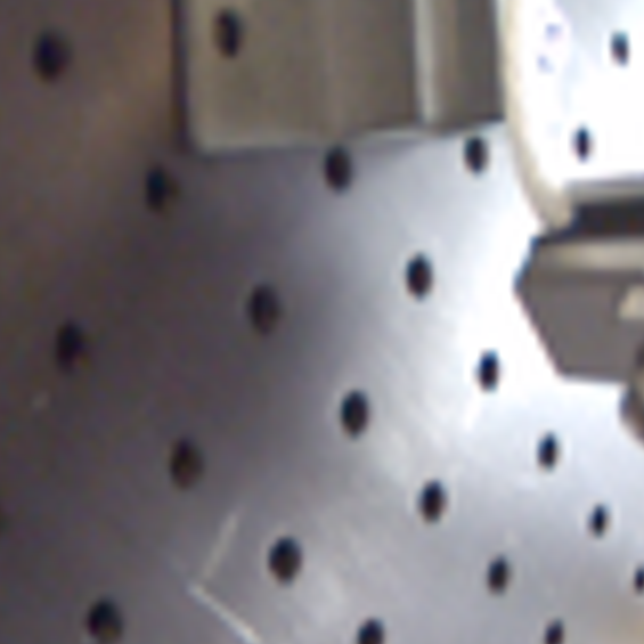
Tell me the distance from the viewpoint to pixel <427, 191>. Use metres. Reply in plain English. The estimated depth of pixel <427, 191> from the camera is 0.17 metres.
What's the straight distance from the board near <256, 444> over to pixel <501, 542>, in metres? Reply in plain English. The board near <256, 444> and pixel <501, 542> are 0.06 metres apart.
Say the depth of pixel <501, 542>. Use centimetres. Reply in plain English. Along the camera's viewing axis, pixel <501, 542> is 18 centimetres out.
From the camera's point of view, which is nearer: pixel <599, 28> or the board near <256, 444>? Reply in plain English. Checking pixel <599, 28> against the board near <256, 444>, the one with less depth is the board near <256, 444>.
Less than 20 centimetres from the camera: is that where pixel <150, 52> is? Yes
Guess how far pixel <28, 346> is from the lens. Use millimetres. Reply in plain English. In camera coordinates, pixel <28, 346> has a depth of 127 millimetres.
